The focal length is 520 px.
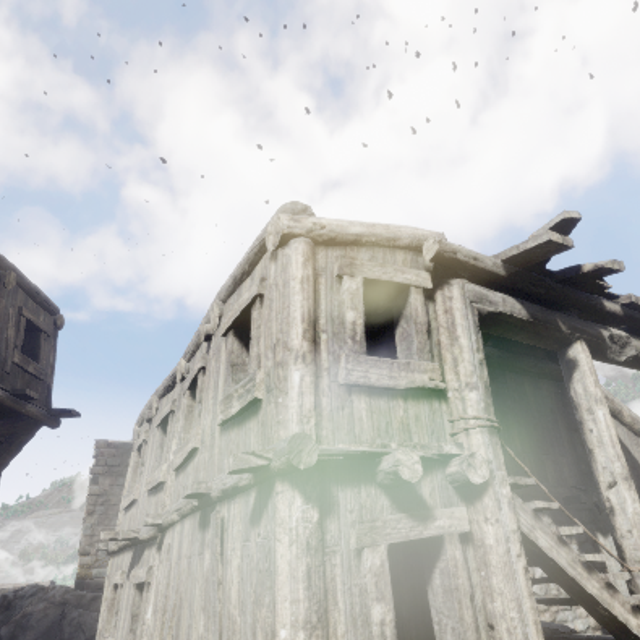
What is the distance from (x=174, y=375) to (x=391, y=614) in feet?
22.2

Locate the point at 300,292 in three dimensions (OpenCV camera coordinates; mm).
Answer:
(-181, -277, 5394)

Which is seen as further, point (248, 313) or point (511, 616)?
point (248, 313)

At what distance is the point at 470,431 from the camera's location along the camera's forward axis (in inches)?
217

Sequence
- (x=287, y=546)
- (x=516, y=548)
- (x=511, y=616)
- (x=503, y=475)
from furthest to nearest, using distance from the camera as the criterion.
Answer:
(x=503, y=475)
(x=516, y=548)
(x=511, y=616)
(x=287, y=546)

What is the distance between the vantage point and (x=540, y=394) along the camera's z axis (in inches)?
380

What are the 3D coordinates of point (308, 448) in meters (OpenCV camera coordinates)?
(-0.08, 1.07, 4.32)

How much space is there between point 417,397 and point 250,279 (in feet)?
8.58

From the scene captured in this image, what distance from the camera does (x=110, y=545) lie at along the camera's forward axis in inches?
448

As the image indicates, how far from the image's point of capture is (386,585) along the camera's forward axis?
437cm

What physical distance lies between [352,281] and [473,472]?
2420 millimetres

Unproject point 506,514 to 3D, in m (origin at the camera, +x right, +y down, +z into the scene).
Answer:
(1.91, 1.99, 5.10)

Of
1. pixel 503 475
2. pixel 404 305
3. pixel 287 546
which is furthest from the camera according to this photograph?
pixel 404 305

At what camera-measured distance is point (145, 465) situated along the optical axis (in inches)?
433

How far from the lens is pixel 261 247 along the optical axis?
6.35m

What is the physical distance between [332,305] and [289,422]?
1.50m

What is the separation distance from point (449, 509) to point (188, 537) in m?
3.44

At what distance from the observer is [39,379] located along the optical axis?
44.1 feet

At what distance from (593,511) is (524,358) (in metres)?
3.00

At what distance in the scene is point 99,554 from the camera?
22.5 metres

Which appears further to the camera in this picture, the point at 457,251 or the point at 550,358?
the point at 550,358

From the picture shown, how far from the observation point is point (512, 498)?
5.39 metres
